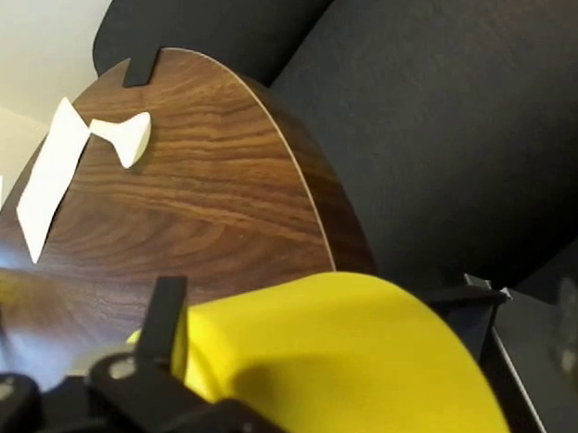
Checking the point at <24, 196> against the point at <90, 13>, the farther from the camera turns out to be the point at <90, 13>.
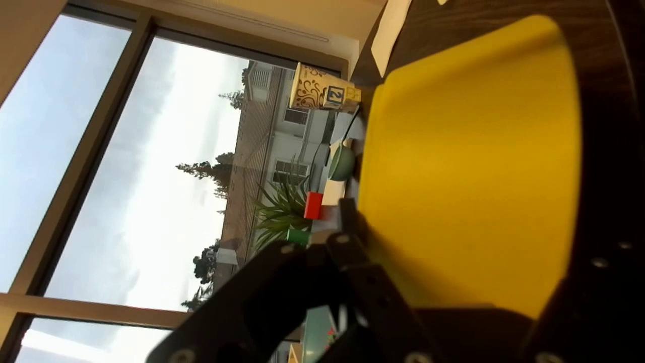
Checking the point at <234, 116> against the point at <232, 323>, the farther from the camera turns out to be the point at <234, 116>.
